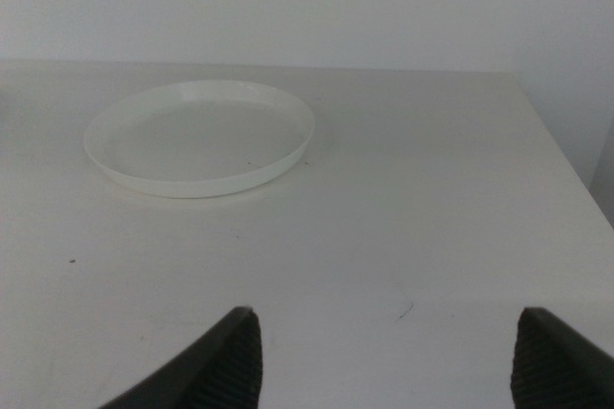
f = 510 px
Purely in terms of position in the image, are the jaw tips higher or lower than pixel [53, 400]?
higher
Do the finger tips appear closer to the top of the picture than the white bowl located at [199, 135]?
no
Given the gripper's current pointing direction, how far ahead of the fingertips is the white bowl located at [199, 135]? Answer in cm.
36.0
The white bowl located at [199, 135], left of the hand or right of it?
left
